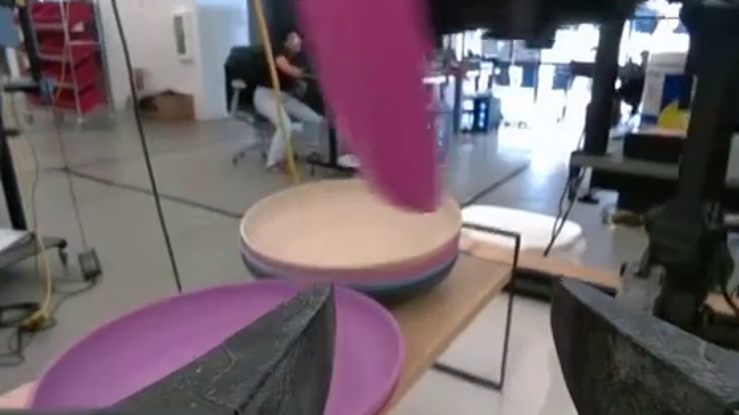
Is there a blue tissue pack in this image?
nope
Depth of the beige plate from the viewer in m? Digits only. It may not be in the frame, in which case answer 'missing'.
0.51
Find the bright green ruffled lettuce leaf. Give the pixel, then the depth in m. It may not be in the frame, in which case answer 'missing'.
missing
